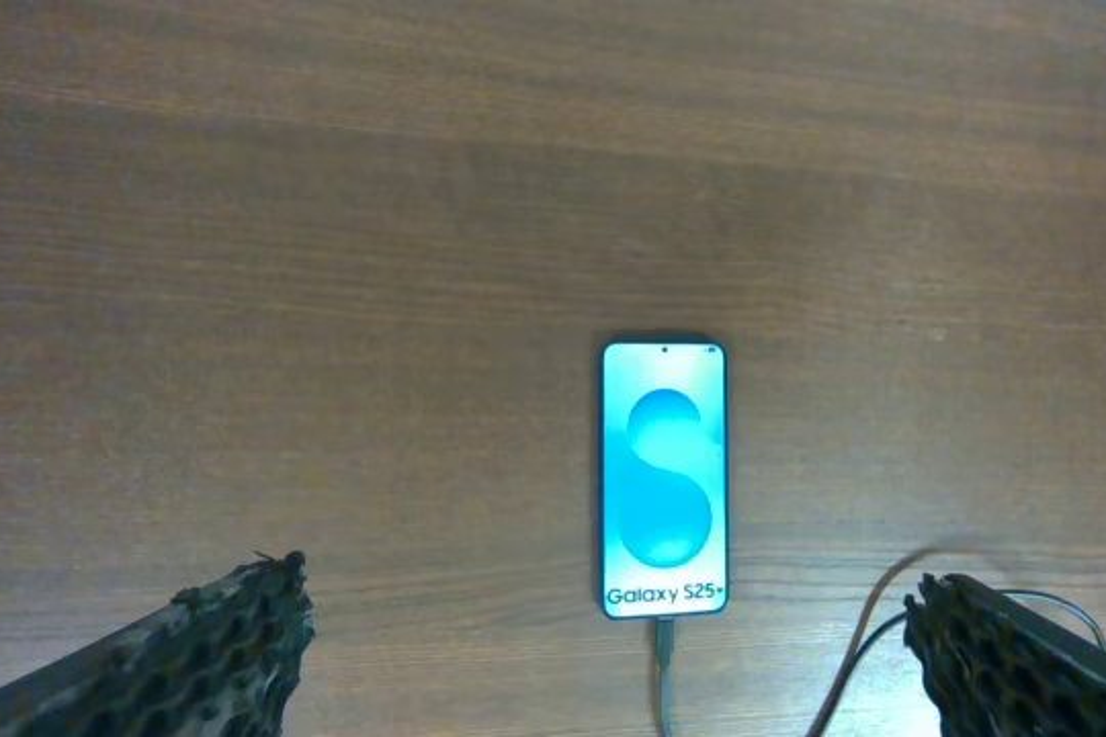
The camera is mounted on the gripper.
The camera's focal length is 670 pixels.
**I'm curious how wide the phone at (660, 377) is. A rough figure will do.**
It measures about 7 centimetres.

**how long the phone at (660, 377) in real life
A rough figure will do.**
Probably 16 centimetres.

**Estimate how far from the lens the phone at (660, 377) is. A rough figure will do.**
39 centimetres from the camera.

